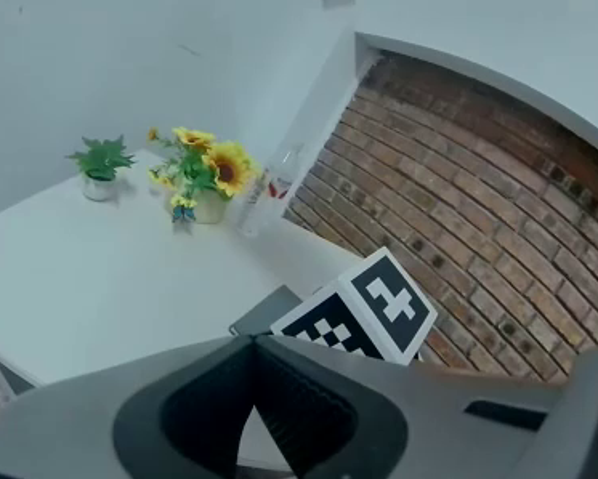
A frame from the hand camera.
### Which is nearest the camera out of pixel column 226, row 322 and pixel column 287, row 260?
Pretty sure it's pixel column 226, row 322.

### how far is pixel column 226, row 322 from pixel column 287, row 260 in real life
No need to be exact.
roughly 10 inches

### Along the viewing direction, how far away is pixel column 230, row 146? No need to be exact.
About 17 inches from the camera.

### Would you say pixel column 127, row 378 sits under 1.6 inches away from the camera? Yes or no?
no

